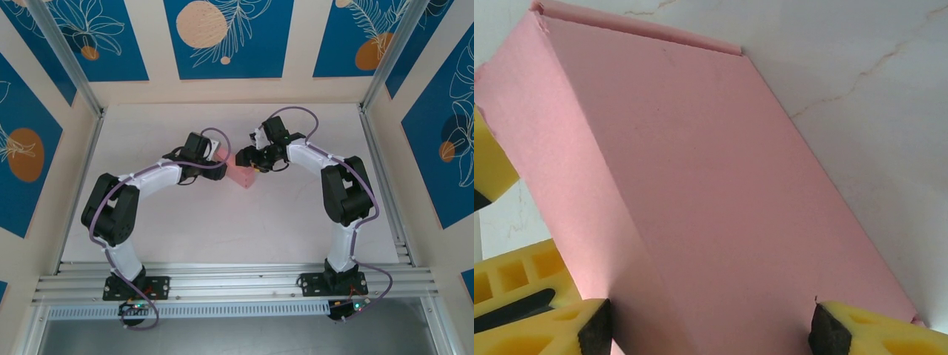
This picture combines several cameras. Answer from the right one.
Q1. Straight-line distance, gripper fingertips to the paper box at <696, 189>? (Unit: cm) Answer in a sentence.
A1. The distance from the fingertips to the paper box at <696, 189> is 3.7 centimeters.

